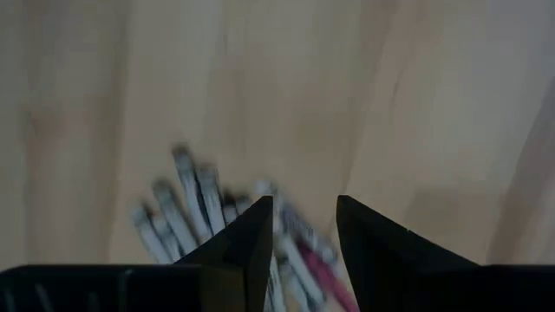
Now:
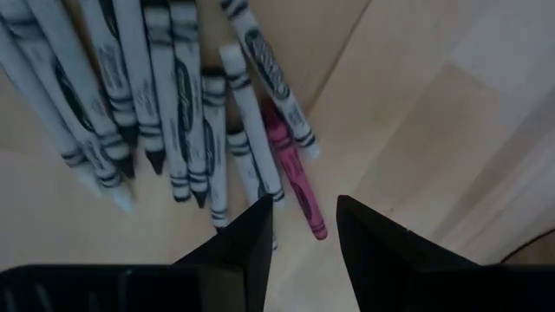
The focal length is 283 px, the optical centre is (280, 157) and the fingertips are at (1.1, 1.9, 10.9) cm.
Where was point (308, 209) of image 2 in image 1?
[348, 310]
